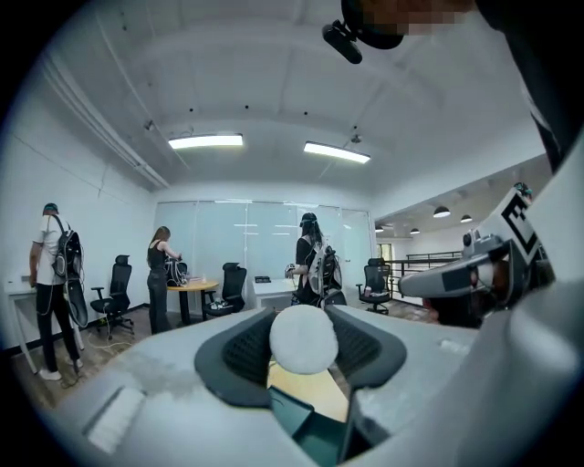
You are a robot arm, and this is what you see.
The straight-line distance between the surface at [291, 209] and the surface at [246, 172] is 131cm.
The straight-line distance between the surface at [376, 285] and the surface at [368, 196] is 237cm.
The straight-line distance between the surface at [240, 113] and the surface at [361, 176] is 328cm.
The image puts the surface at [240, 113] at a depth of 185cm.
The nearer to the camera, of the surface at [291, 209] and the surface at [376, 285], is the surface at [376, 285].
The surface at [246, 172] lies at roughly 282cm from the camera.
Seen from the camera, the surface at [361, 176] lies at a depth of 344cm.
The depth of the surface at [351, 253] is 315cm.
